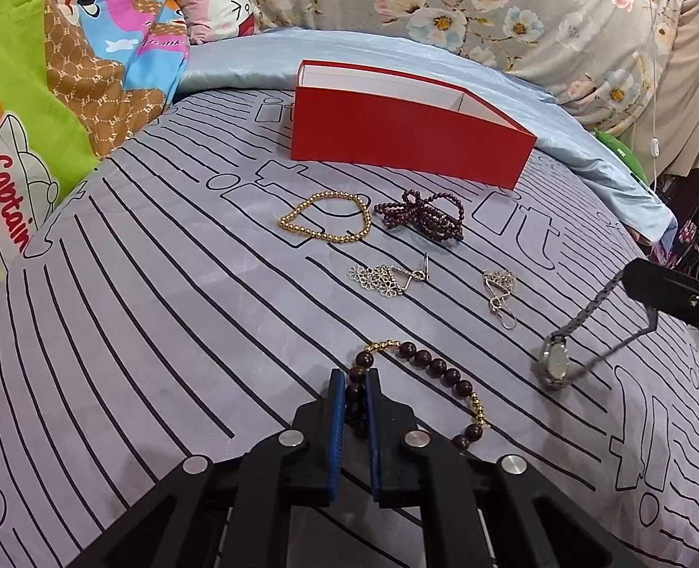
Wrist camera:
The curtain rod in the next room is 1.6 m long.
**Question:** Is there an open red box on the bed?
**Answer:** Yes, there is

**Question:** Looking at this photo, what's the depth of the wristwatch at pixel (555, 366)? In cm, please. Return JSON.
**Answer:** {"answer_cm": 14.5}

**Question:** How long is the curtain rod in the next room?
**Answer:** 1.6 m

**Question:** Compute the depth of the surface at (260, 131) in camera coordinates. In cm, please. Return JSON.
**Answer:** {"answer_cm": 28.5}

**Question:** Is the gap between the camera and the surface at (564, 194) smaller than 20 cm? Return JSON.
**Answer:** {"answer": false}

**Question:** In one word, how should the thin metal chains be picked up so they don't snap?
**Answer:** Gently

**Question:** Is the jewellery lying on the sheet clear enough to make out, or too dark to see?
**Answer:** Clear enough to make out

